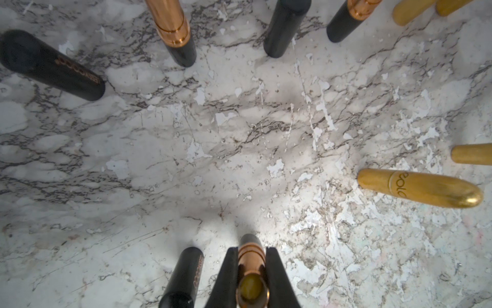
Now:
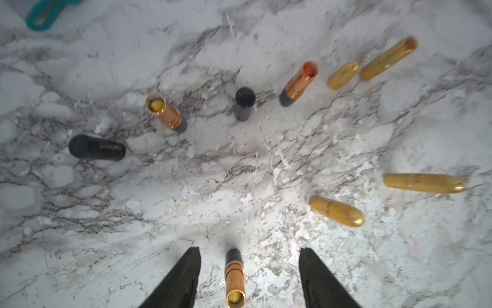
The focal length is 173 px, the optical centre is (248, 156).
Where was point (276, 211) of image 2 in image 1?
[313, 186]
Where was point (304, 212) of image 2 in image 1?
[350, 190]
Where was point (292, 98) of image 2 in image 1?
[354, 19]
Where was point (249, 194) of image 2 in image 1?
[279, 161]
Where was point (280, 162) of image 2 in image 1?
[323, 120]
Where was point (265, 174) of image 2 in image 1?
[302, 136]
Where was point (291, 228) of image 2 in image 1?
[332, 209]
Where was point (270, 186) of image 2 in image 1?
[308, 152]
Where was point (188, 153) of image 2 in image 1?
[197, 98]
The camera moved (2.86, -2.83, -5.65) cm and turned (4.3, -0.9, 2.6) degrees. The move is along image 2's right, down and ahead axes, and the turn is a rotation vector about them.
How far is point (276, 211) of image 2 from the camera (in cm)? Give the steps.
Same point in image 1: (313, 186)
Lens distortion: small
With the camera's turn undone = (313, 186) rotated by (-4.3, 0.9, -2.6) degrees = (319, 197)
Shift in x = 319 − 276 = 43 px
Pixels from centre = 319 − 248 = 71 px
Depth = (focal length × move right − pixels from centre × move ahead) / shift = (173 × 2.86 − 71 × (-5.65)) / 43 = (494.78 − (-401.15)) / 43 = 895.93 / 43 = 20.8 cm
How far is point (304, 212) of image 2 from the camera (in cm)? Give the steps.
Same point in image 1: (350, 190)
Lens distortion: small
With the camera's turn undone = (350, 190) rotated by (-4.3, 0.9, -2.6) degrees = (357, 199)
Shift in x = 357 − 304 = 53 px
Pixels from centre = 357 − 248 = 109 px
Depth = (focal length × move right − pixels from centre × move ahead) / shift = (173 × 2.86 − 109 × (-5.65)) / 53 = (494.78 − (-615.85)) / 53 = 1110.63 / 53 = 21.0 cm
